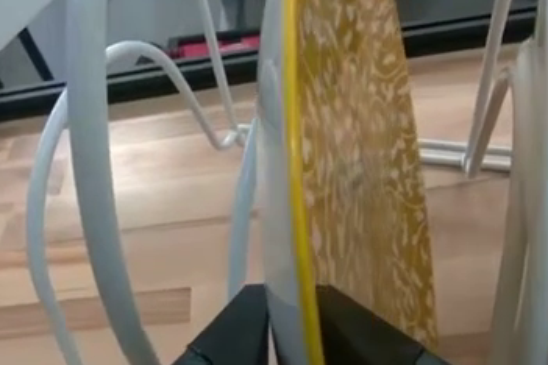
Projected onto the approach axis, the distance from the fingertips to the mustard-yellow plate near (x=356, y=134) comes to 4.9 centimeters.
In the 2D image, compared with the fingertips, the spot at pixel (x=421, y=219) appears higher.
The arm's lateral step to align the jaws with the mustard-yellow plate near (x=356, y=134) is 2.2 centimeters right.
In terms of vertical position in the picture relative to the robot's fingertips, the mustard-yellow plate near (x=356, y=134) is further up.
